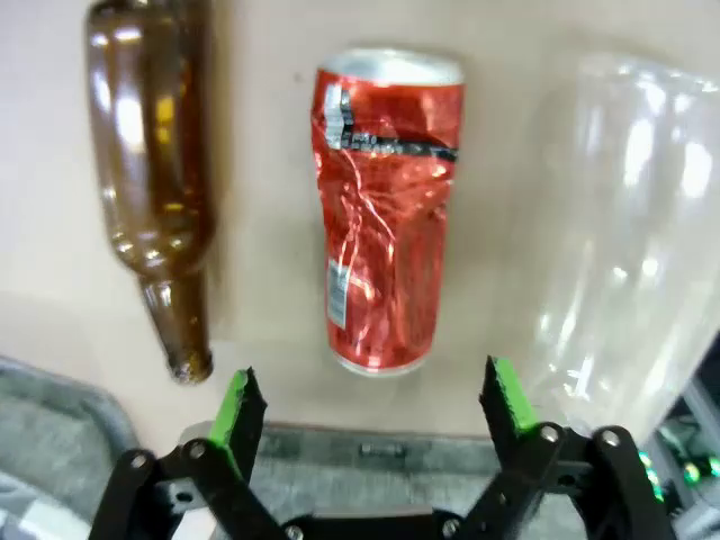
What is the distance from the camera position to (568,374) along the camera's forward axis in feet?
0.764

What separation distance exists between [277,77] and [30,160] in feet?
0.515

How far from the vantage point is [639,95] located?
14.5 cm

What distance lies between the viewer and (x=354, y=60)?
0.120 m

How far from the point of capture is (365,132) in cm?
12.5

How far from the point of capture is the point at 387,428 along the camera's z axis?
26.7 cm

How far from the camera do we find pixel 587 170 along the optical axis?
16.8 cm

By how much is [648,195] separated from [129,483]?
244 mm

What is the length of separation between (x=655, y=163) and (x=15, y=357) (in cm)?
48.3

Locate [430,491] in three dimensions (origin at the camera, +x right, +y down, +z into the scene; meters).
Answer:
(0.046, 0.138, 0.240)

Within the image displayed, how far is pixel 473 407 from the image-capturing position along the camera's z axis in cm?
25.3

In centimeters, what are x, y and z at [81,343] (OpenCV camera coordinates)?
(-20.0, 4.7, 24.6)

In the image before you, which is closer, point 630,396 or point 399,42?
point 399,42

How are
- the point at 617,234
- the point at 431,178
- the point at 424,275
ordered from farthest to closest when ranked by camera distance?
1. the point at 617,234
2. the point at 424,275
3. the point at 431,178

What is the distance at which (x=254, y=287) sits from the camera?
0.700 ft

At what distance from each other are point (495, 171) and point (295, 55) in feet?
0.331

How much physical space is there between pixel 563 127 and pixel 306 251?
5.33 inches

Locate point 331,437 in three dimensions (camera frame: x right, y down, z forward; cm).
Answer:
(-1.9, 11.0, 27.1)

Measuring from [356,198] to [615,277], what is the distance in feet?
0.513

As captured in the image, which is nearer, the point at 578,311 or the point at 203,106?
the point at 203,106

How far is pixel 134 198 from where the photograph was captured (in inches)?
5.55

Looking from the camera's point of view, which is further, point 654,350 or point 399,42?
point 654,350

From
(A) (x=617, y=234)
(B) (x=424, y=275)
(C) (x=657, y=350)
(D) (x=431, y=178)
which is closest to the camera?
(D) (x=431, y=178)
